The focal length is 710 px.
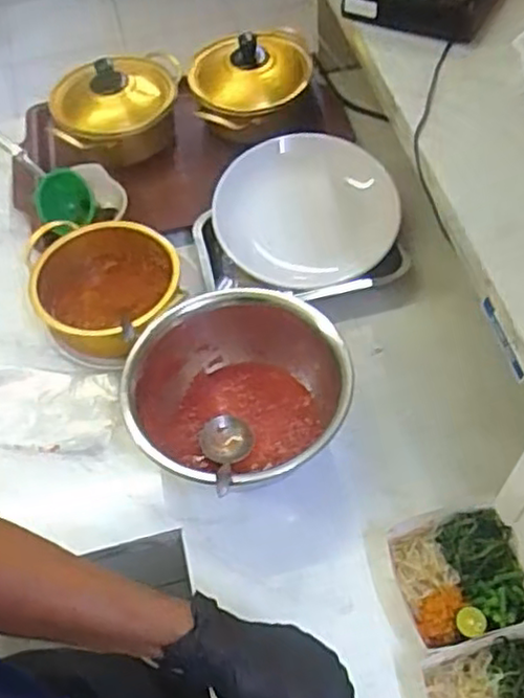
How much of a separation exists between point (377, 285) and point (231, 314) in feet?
0.619

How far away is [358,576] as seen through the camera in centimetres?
68.7

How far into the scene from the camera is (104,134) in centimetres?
100.4

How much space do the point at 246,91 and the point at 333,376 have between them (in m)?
0.457

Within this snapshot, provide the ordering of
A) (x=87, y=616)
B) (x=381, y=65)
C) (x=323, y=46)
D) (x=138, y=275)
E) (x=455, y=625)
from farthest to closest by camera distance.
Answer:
(x=323, y=46), (x=138, y=275), (x=381, y=65), (x=455, y=625), (x=87, y=616)

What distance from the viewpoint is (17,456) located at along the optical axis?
80.2 cm

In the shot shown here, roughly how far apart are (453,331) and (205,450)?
33.9 centimetres

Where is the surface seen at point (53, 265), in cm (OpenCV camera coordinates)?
(-26.3, -10.3, 92.5)

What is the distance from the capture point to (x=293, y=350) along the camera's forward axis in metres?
0.805

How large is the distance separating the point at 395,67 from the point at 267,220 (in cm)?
23.3

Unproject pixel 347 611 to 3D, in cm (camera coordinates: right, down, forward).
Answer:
(8.5, 26.0, 66.9)

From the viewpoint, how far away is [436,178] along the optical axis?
714 mm

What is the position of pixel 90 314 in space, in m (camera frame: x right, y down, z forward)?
(-0.208, -0.039, 0.881)

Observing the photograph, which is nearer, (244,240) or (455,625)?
(455,625)

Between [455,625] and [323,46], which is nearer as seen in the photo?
[455,625]

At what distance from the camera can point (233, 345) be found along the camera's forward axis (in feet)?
2.701

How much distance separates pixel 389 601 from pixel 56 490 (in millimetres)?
380

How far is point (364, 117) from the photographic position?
3.669 feet

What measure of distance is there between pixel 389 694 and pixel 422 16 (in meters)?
0.723

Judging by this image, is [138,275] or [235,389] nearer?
[235,389]

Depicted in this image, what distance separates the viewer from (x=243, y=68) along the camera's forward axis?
1028 mm

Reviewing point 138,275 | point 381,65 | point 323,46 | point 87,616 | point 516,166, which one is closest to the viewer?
point 87,616

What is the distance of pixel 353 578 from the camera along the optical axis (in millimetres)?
687
